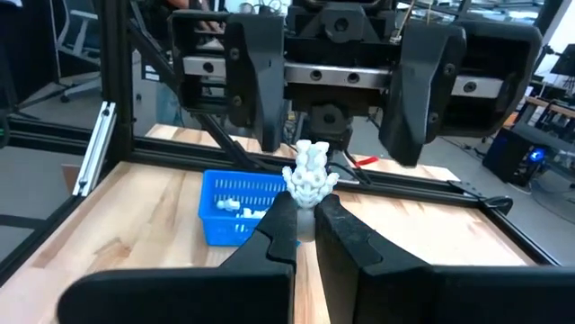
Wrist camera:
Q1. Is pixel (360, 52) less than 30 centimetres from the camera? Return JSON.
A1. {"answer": true}

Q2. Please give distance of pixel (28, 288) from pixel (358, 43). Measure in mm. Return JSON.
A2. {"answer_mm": 373}

